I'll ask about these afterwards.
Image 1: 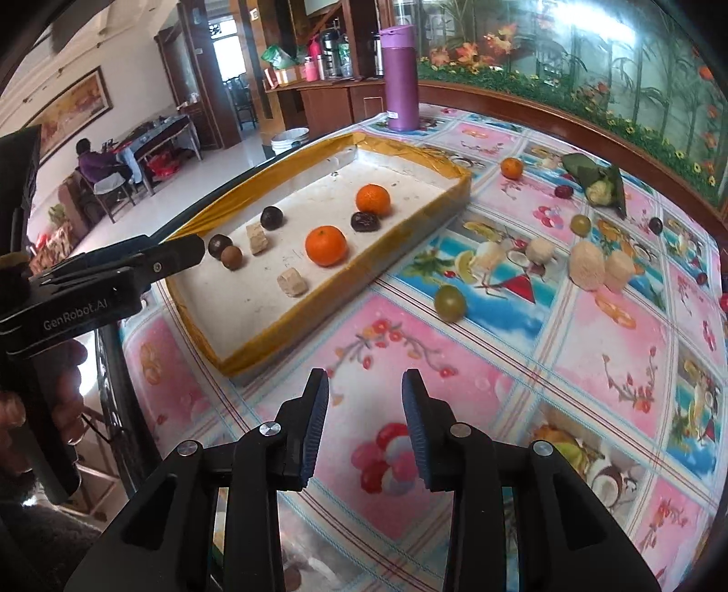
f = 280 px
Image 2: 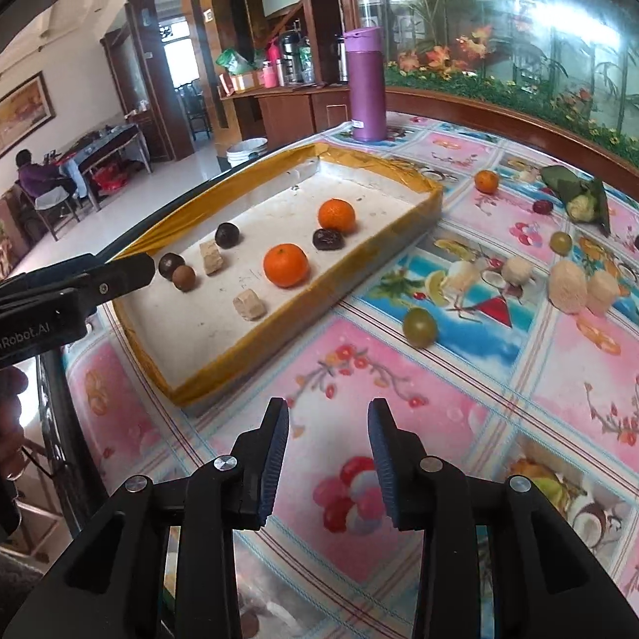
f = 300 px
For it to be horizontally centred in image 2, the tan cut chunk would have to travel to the left.
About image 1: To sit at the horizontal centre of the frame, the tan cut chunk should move left.
